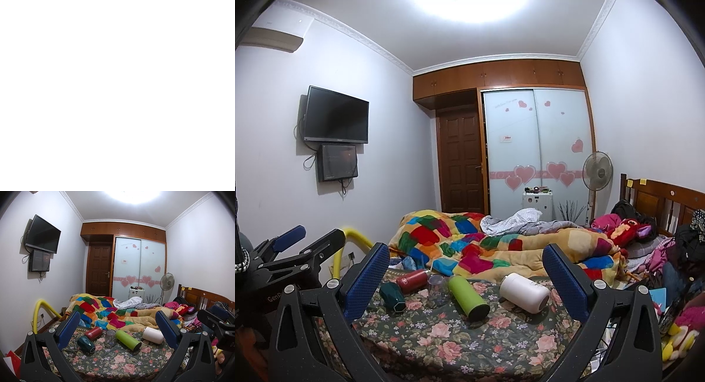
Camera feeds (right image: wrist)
est. distance the surface at column 472, row 198 to the surface at column 584, row 77 - 2.76 m
the surface at column 565, row 106 z-depth - 1.98 m
3D dist the surface at column 446, row 53 to the surface at column 521, row 81 - 1.11 m
nearest to cam (the surface at column 446, row 53|the surface at column 323, row 164) - the surface at column 323, row 164
the surface at column 584, row 77 camera distance - 1.75 m
the surface at column 351, row 180 camera distance - 1.47 m
